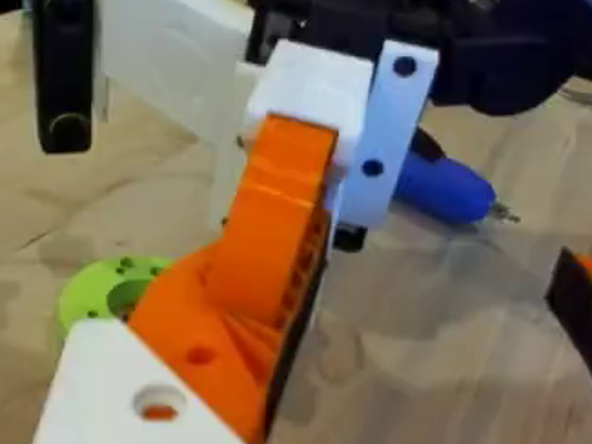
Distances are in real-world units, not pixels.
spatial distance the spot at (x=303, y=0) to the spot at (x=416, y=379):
223 mm
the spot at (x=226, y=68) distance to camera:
261 mm
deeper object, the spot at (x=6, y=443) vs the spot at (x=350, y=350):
the spot at (x=350, y=350)
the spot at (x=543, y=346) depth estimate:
421 mm
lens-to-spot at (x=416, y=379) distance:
372 mm
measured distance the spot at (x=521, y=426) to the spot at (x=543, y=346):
77 mm
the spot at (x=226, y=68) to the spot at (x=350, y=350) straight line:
189 mm
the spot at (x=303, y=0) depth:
237 mm
